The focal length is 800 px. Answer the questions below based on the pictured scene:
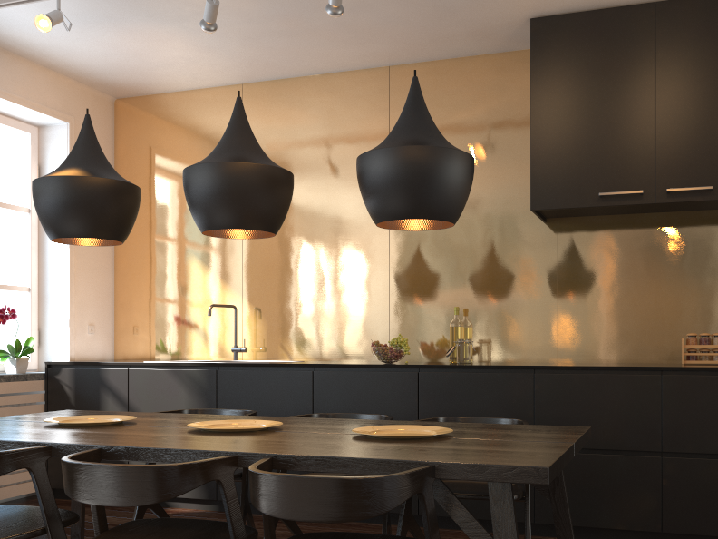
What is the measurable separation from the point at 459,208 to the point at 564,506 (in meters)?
1.21

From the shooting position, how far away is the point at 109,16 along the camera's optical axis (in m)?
4.61

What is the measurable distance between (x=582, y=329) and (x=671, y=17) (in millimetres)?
1744

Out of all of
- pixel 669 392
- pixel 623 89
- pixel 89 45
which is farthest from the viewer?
pixel 89 45

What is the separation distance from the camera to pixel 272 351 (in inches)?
214

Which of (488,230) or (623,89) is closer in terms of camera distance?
(623,89)

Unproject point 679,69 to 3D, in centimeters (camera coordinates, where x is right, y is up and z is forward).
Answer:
(165, 103, 417)

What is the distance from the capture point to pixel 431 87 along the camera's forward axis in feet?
17.0

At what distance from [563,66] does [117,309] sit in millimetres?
3535

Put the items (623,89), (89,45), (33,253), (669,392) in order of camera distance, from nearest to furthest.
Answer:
(669,392), (623,89), (89,45), (33,253)

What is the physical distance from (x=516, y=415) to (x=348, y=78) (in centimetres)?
254

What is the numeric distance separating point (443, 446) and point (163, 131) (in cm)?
414

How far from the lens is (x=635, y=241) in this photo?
4622mm

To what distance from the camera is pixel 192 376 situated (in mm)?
4836

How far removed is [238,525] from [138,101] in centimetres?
435

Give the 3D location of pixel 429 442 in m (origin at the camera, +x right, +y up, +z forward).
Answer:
(0.23, -0.56, 2.55)

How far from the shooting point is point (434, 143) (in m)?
2.67

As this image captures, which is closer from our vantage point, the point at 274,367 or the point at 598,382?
the point at 598,382

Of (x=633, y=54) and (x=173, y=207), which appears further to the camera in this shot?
(x=173, y=207)

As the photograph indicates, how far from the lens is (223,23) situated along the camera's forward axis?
4.66m

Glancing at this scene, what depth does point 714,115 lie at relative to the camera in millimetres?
4080

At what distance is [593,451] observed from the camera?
3.95 meters

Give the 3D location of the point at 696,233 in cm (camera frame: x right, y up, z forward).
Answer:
(192, 20, 450)
